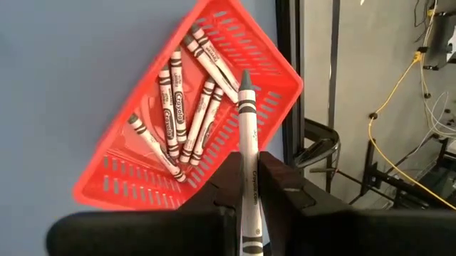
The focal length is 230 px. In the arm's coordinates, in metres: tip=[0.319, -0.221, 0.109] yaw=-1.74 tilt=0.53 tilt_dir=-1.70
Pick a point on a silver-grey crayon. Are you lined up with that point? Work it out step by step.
Silver-grey crayon: pixel (248, 135)
Spot straight below the gripper: (175, 111)
Gap right in the image ≈ -0.002 m
Gap up in the image ≈ 0.017 m (measured in the arm's xy plane; from this camera angle, the point appears below the landing spot)
Image right, in the arm's axes = (cos(yaw), sin(yaw)) = (cos(-1.74), sin(-1.74)) = (-0.168, -0.986)
Image up, in the arm's axes = (-sin(yaw), cos(yaw)) = (0.986, -0.168)
Move = gap right · image right + gap up · image up = -0.002 · (-0.168, -0.986) + 0.017 · (0.986, -0.168) = (0.017, -0.001) m
Goal = tip + move = (0.319, -0.221) + (0.017, -0.001) = (0.336, -0.222) m
Distance to move = √(0.017² + (-0.001)²) = 0.017 m
Lined up (within 0.02 m)? 0.017 < 0.02, so yes
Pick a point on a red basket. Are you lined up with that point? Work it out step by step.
Red basket: pixel (114, 186)
Spot straight below the gripper: (175, 111)
Gap right in the image ≈ -0.055 m
Gap up in the image ≈ -0.038 m
Image right, in the arm's axes = (cos(yaw), sin(yaw)) = (cos(-1.74), sin(-1.74)) = (-0.168, -0.986)
Image up, in the arm's axes = (-sin(yaw), cos(yaw)) = (0.986, -0.168)
Move = gap right · image right + gap up · image up = -0.055 · (-0.168, -0.986) + (-0.038) · (0.986, -0.168) = (-0.028, 0.061) m
Goal = tip + move = (0.319, -0.221) + (-0.028, 0.061) = (0.291, -0.160) m
Distance to move = √((-0.028)² + 0.061²) = 0.067 m
Lined up (within 0.02 m)? 0.067 ≥ 0.02, so no
